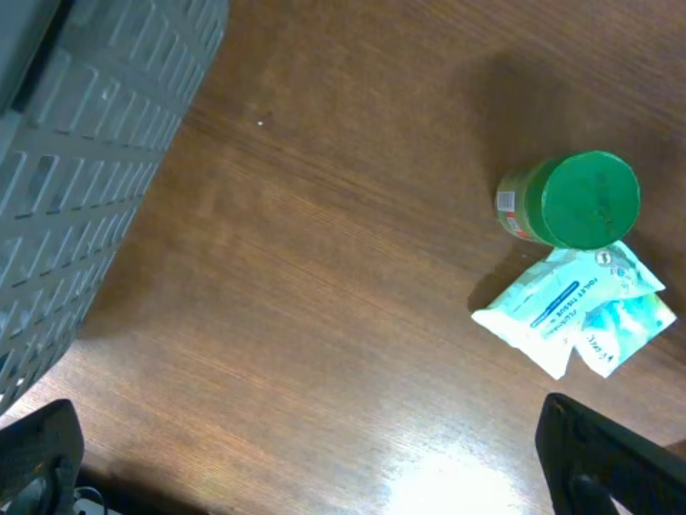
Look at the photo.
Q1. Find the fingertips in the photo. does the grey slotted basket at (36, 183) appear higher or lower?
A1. higher

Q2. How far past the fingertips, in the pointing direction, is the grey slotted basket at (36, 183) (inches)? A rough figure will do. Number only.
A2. 4

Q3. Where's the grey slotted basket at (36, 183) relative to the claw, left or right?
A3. left

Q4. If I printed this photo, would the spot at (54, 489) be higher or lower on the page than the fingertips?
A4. lower

